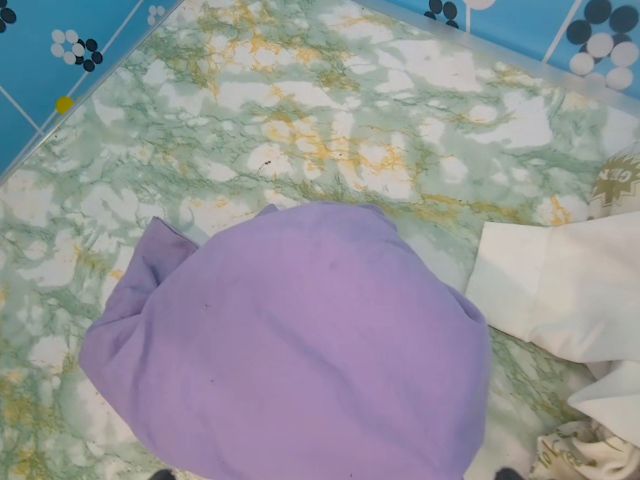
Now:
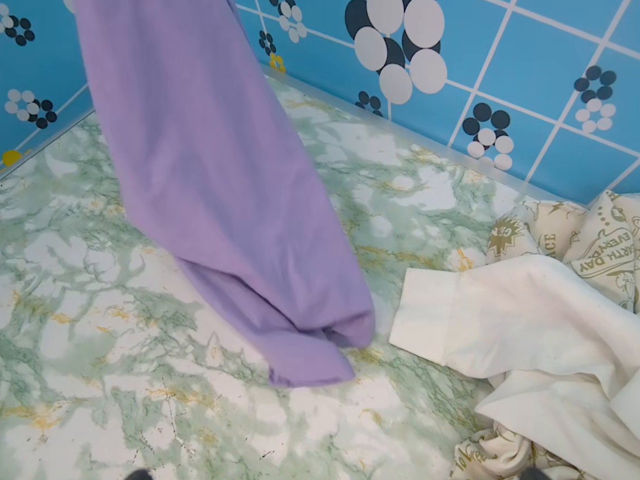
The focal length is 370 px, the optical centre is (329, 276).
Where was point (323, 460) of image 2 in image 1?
hidden
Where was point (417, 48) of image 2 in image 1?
out of view
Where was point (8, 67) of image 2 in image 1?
[48, 5]
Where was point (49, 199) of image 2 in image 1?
[100, 149]
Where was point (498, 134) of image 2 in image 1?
[618, 40]
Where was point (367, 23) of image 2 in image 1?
out of view
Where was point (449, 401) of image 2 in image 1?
[532, 383]
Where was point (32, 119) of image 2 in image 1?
[79, 62]
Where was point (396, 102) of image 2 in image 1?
[478, 7]
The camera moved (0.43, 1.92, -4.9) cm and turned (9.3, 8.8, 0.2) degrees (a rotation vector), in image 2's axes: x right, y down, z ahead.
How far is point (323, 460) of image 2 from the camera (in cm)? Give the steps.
Same point in image 1: hidden, so can't triangulate
Depth ≈ 34.3 cm
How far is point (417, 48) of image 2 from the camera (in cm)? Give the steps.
Same point in image 1: out of view, so can't triangulate
Depth ≈ 49.0 cm
